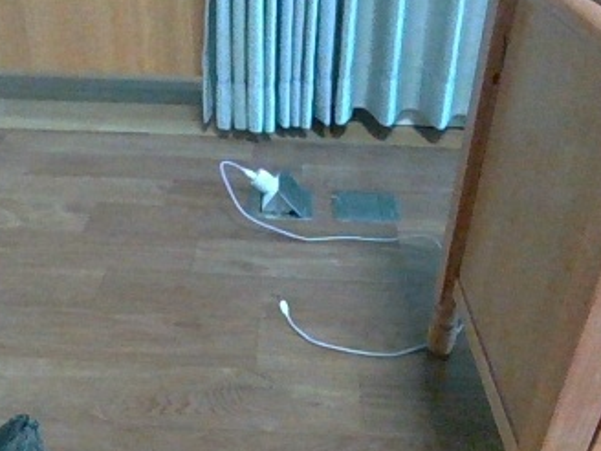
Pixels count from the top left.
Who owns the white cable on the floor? The photo can't tell.
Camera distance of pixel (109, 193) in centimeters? 135 centimetres
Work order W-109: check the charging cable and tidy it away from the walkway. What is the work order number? W-109
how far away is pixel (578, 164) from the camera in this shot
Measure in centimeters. 52 centimetres
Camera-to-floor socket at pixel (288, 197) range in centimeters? 133 centimetres
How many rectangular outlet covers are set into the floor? There are two outlet covers in the floor.
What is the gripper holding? Nothing that can be seen.
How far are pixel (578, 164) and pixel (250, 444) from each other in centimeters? 49 centimetres
